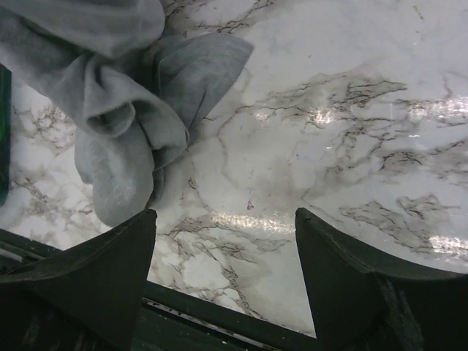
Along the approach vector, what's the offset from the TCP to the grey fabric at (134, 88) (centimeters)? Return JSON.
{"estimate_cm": 10.8}

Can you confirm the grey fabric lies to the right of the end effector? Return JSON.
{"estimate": false}

